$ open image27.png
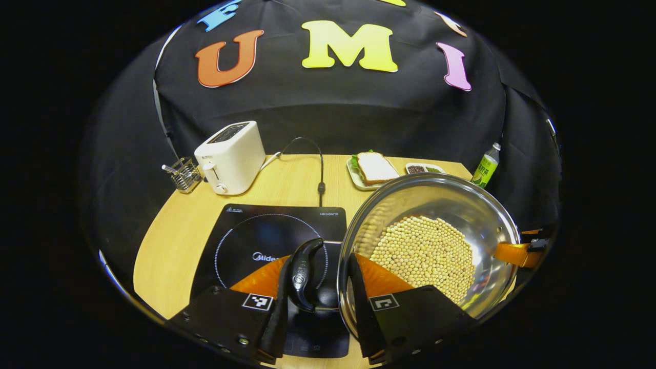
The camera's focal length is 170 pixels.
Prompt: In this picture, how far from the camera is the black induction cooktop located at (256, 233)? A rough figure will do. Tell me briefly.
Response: Somewhere near 10 inches.

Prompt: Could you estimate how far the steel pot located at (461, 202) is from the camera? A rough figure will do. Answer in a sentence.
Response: Its depth is about 8 inches.

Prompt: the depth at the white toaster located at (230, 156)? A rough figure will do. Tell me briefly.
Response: 13 inches.

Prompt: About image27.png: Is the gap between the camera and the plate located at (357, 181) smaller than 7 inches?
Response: no

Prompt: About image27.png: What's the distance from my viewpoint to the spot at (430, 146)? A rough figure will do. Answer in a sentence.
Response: The depth is 24 inches.

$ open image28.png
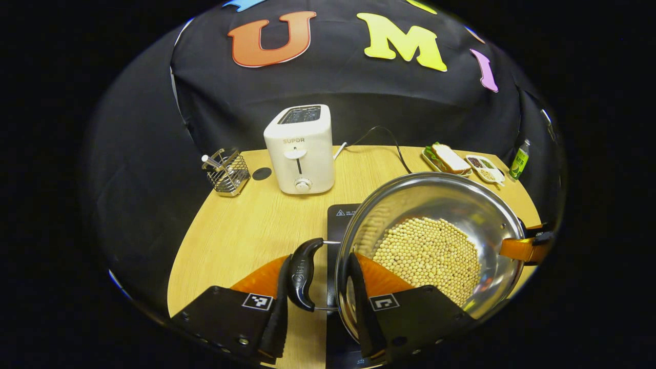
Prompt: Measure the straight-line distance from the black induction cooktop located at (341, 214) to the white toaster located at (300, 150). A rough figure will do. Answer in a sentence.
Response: It's about 5 inches.

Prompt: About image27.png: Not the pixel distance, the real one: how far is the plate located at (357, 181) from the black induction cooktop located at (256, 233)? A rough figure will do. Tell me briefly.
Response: Estimated: 12 inches.

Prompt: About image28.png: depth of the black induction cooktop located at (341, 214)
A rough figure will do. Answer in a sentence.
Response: Its depth is about 9 inches.

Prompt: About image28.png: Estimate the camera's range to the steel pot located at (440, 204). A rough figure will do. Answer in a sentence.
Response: It's about 8 inches away.

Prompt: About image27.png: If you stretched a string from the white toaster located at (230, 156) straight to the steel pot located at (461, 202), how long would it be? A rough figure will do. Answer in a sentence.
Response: That's roughly 18 inches.

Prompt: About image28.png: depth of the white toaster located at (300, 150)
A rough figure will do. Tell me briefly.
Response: Roughly 10 inches from the viewpoint.

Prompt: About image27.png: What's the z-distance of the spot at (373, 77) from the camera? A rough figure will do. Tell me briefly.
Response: Depth: 17 inches.

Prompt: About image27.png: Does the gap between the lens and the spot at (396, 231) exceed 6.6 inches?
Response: yes

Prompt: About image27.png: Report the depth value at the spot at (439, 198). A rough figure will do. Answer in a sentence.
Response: The camera is 8 inches from the spot at (439, 198).

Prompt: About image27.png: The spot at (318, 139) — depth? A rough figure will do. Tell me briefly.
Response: Estimated at 23 inches.

